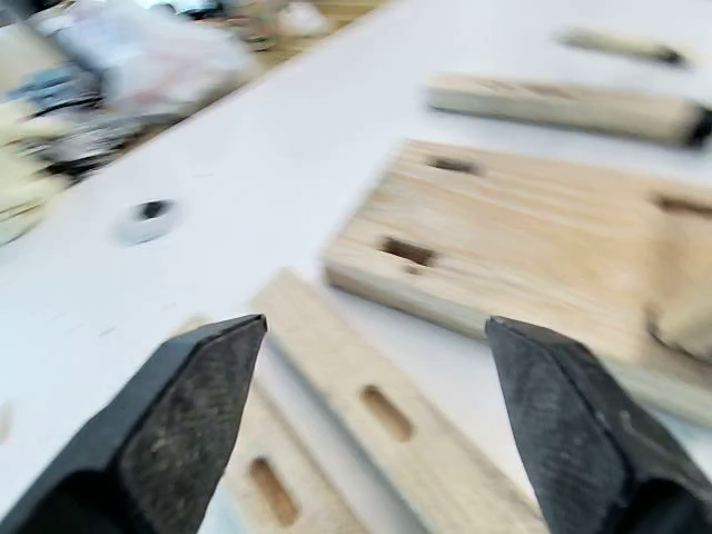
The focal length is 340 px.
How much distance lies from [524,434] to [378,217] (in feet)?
0.52

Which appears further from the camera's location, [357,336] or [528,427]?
[357,336]

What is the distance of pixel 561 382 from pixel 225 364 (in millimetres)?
69

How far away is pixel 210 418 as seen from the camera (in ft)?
0.23

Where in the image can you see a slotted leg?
[391, 417]

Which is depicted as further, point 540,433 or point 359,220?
point 359,220

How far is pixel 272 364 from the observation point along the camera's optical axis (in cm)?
18.1

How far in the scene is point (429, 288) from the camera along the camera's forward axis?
17.5 centimetres

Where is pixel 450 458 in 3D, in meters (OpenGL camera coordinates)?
(0.033, -0.066, -0.134)

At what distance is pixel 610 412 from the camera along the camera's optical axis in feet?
0.18

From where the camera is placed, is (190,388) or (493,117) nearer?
(190,388)

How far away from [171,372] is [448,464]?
4.40 inches

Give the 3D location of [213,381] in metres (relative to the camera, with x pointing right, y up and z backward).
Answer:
(-0.032, -0.019, -0.071)

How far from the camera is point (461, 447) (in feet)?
0.44

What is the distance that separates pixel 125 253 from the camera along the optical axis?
0.872 feet

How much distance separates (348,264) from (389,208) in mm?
50

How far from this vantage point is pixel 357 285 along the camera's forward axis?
200 mm

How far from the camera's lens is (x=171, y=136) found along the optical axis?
381mm
